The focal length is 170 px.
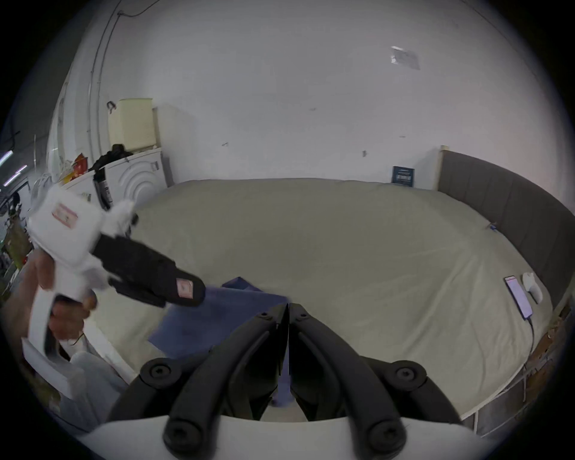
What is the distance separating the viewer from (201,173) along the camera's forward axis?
1228 mm

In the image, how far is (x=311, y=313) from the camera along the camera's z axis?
0.251 m

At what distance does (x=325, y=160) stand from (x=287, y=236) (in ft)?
2.637

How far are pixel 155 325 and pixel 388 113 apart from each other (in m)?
1.406

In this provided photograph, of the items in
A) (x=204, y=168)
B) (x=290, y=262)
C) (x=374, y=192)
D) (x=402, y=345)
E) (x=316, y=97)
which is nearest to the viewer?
(x=402, y=345)

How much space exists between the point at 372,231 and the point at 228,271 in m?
0.394

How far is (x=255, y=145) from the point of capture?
1070 millimetres

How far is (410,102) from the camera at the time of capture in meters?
0.717

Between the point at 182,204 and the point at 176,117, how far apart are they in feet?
3.135

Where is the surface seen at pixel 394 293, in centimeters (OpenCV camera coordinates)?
(20.1, 11.8, 26.6)

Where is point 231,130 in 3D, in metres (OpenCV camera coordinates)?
(-0.400, -0.711, 1.032)

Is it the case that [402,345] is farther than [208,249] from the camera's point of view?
No

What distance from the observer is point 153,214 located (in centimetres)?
63.9

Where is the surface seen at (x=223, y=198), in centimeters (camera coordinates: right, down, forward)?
(-29.5, -14.7, 74.3)

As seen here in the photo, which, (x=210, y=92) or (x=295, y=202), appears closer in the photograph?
(x=295, y=202)

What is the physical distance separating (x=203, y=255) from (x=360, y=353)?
0.380 metres

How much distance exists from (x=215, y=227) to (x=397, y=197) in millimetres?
788

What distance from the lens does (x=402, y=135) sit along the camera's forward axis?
0.848 meters

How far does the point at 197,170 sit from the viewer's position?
1.222 meters

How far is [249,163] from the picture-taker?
1.137m

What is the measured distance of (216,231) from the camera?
1.572 ft

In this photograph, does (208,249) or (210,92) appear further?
(210,92)

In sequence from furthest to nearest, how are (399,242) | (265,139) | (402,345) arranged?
(265,139)
(399,242)
(402,345)
